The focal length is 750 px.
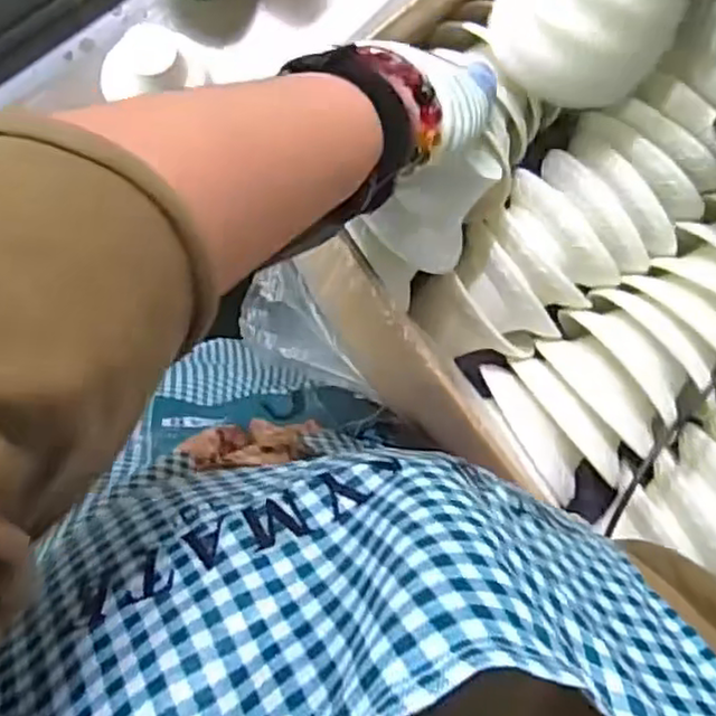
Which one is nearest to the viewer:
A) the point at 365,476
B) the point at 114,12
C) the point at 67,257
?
the point at 67,257

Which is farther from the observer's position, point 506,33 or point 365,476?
point 506,33

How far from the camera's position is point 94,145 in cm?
18.9

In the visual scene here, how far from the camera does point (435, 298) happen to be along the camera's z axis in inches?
18.54

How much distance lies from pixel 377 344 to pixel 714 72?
10.36 inches

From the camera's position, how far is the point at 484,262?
477 mm

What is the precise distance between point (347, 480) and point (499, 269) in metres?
0.250

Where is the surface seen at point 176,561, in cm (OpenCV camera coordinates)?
(-5.6, 5.7, 23.9)

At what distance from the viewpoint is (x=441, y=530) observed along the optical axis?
0.667 feet

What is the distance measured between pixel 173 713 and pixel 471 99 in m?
0.309

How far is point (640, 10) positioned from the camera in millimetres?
368

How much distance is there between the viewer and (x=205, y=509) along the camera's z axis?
260 mm

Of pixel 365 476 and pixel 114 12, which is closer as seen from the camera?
pixel 365 476

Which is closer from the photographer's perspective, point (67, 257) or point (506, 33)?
point (67, 257)

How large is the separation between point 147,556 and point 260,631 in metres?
0.053

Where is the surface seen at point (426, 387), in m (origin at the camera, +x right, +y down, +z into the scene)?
(0.037, 0.011, 0.437)

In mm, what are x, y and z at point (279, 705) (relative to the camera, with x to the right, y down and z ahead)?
(-20, 76, 192)

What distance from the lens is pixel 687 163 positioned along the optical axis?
1.495ft

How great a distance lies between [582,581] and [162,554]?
5.17 inches

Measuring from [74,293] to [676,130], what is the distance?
0.399 m

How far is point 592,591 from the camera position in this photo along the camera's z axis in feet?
0.849

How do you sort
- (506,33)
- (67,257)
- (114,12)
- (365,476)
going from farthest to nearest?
(114,12) > (506,33) > (365,476) > (67,257)

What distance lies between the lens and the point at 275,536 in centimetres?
23.8
